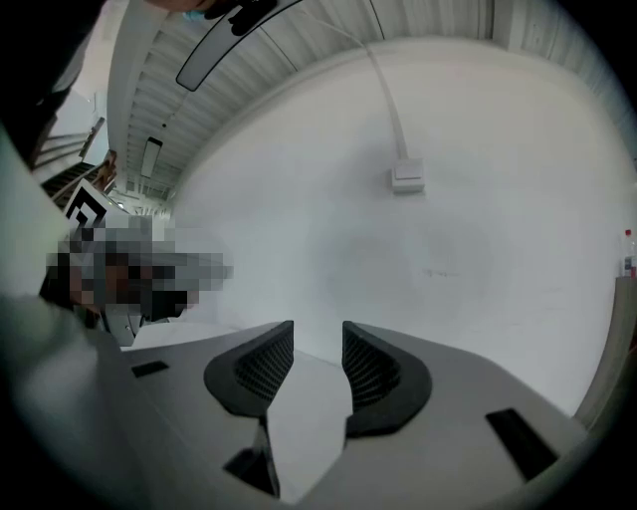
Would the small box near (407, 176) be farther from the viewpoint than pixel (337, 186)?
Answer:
No.
